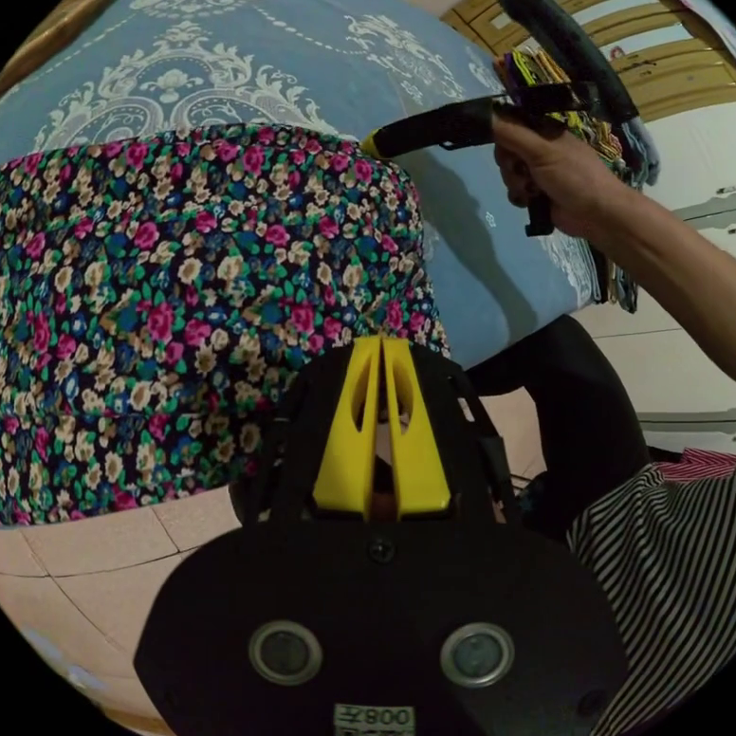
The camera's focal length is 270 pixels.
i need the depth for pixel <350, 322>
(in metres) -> 0.232 m.
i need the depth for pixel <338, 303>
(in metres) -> 0.224 m.
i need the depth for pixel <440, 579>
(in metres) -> 0.044 m.
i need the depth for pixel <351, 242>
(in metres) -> 0.227 m.
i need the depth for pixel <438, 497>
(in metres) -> 0.064 m.
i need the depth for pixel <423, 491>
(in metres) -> 0.065 m.
